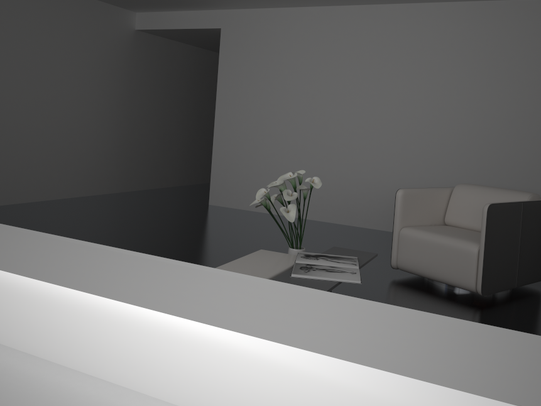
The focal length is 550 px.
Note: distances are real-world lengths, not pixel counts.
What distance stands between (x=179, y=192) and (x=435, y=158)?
387 cm

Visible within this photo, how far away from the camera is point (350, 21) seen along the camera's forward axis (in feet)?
20.0

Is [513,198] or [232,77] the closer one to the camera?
[513,198]

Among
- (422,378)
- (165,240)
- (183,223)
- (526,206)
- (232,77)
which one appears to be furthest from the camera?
(232,77)

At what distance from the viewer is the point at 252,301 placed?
0.43 metres

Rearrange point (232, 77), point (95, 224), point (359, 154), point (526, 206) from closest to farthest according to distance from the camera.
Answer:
point (526, 206) → point (95, 224) → point (359, 154) → point (232, 77)

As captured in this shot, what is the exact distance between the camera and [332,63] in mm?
6231

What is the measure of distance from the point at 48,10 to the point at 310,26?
9.93 ft

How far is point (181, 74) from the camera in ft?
28.1

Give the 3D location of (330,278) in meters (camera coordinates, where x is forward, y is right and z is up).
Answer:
(2.83, 0.30, -0.37)

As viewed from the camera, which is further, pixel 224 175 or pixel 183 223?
pixel 224 175

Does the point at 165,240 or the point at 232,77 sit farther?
the point at 232,77

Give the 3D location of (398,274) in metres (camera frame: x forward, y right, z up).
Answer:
(4.32, 0.98, -0.54)

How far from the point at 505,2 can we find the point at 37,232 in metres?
5.61

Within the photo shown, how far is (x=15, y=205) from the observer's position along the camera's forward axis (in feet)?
20.2

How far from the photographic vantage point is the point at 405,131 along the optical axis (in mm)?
5933

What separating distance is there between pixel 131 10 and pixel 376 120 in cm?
371

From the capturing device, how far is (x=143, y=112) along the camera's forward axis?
7.89m

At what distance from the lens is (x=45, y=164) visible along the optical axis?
6.51 meters

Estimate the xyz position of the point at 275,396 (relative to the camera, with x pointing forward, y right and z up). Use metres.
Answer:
(0.36, 0.00, -0.12)

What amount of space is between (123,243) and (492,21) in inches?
164

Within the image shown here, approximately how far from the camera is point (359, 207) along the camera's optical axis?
20.5ft

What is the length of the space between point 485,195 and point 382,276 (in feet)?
3.39
